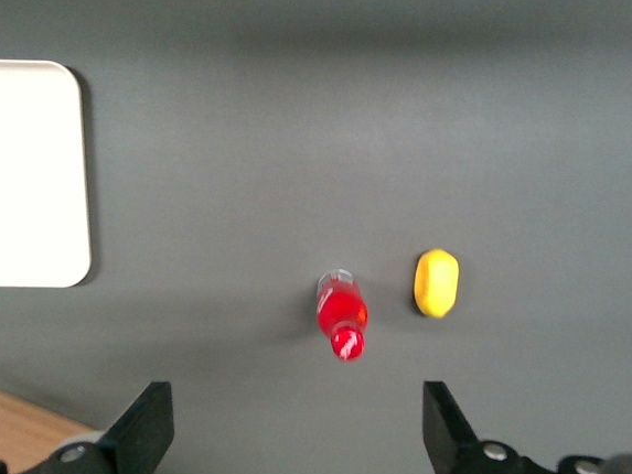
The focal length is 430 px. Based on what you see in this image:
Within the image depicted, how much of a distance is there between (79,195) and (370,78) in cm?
38.1

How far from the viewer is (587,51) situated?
0.516m

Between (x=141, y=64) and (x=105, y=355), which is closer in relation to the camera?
(x=141, y=64)

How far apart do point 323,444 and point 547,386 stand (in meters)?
0.316

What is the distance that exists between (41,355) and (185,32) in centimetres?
44.6

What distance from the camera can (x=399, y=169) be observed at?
1.734 feet

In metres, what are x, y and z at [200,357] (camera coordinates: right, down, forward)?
(-0.151, 0.158, 0.551)

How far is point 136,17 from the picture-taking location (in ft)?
1.635

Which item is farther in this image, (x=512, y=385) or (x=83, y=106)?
(x=512, y=385)

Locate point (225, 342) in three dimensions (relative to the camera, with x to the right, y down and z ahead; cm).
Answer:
(-11.7, 13.7, 55.0)

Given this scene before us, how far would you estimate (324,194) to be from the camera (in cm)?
53.0

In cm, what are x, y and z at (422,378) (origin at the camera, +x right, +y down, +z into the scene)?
(14.3, 19.0, 56.4)

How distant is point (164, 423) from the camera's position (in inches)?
5.29

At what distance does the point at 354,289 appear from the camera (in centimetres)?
46.2

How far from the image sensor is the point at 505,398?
570 mm

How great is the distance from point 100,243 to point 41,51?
9.22 inches

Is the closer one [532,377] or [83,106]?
[83,106]

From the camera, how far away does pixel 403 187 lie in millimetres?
532

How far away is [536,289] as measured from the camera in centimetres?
55.2

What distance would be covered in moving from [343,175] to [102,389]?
1.378 feet

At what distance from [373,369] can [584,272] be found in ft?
1.001
